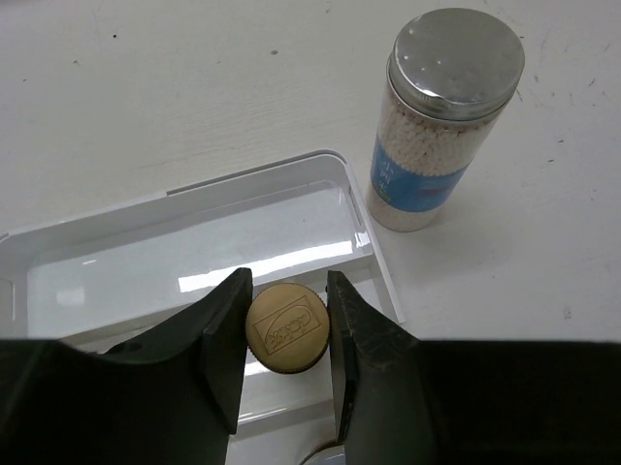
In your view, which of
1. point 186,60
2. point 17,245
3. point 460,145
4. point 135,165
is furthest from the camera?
point 186,60

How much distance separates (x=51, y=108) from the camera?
36.9 cm

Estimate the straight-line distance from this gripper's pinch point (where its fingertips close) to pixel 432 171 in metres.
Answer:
0.11

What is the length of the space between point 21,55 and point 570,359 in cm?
52.7

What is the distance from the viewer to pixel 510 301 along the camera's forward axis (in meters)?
0.27

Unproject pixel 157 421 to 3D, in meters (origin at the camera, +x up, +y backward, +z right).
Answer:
(-0.030, -0.061, -0.023)

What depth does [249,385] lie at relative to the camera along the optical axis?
261 mm

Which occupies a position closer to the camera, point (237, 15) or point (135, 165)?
point (135, 165)

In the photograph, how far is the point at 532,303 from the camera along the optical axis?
271mm

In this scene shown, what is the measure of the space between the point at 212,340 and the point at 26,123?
39.4 centimetres

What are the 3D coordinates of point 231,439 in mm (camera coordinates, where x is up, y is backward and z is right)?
(-134, -250, -47)

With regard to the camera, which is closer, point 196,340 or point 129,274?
point 196,340

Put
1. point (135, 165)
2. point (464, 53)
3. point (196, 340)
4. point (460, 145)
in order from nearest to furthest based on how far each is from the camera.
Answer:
1. point (196, 340)
2. point (464, 53)
3. point (460, 145)
4. point (135, 165)

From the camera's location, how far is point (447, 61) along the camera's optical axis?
168 millimetres

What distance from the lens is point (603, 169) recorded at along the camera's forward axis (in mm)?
303

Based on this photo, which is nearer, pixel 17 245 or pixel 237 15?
pixel 17 245

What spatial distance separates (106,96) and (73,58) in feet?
0.23

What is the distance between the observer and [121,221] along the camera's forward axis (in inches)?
11.32

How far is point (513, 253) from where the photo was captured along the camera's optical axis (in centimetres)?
28.5

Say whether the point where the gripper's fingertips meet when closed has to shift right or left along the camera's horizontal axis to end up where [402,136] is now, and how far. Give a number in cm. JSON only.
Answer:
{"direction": "right", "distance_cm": 5.6}

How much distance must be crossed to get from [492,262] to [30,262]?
35.5cm

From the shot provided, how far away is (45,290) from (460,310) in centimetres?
31.6

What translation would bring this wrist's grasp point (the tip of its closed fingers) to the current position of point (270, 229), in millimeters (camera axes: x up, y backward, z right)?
(22, -151, -21)

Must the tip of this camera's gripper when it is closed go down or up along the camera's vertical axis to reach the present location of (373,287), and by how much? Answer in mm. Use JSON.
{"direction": "down", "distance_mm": 21}

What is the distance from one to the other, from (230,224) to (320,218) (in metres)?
0.07

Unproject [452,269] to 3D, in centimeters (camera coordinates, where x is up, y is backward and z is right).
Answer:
(-2.5, -28.4, 11.2)

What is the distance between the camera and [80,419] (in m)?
0.04
